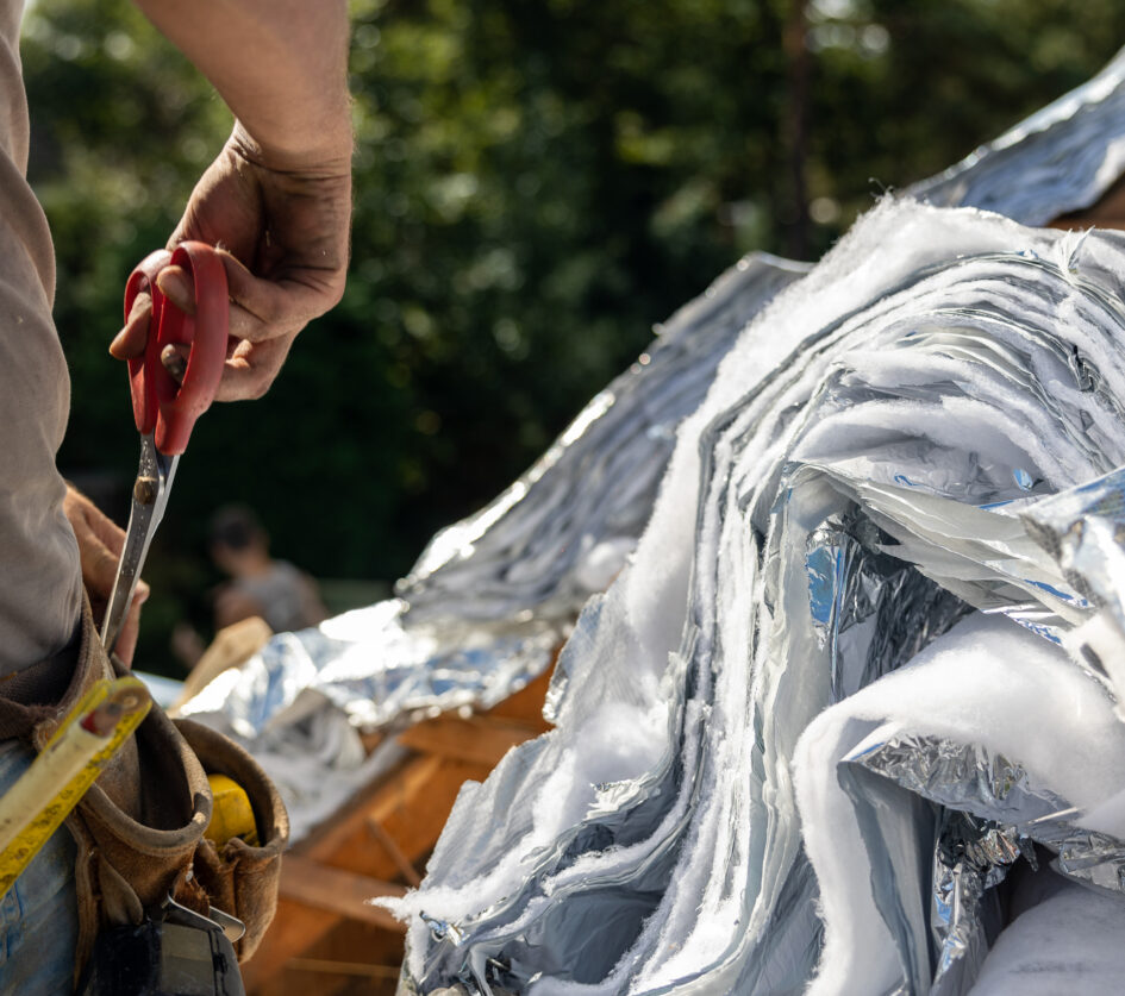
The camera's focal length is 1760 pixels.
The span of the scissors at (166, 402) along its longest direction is 9.1 inches.
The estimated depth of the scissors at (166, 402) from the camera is 38.1 inches.
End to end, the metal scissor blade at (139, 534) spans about 4.9 inches.
